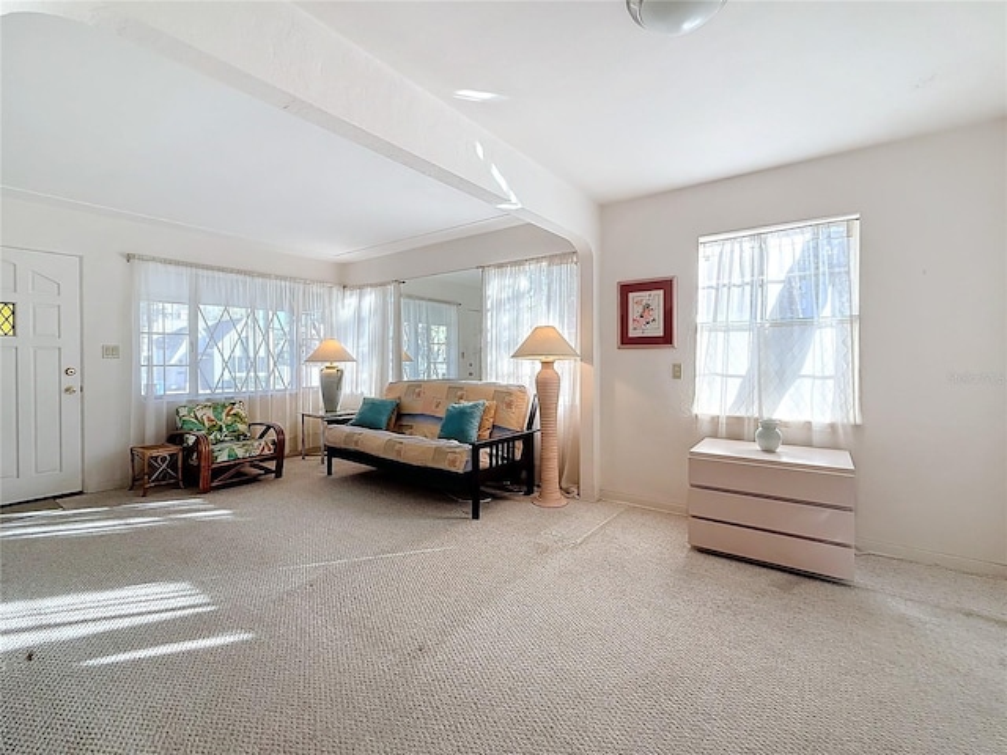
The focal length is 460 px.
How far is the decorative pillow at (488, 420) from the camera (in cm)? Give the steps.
Edge pixels: (491, 400), (482, 440)
True size ~ 34.7 cm
Size in the image = sqrt((491 - 482)**2 + (440 - 400)**2) = 41 px
Depth = focal length * true size / size in the image = 460 * 34.7 / 41 = 389.3 cm
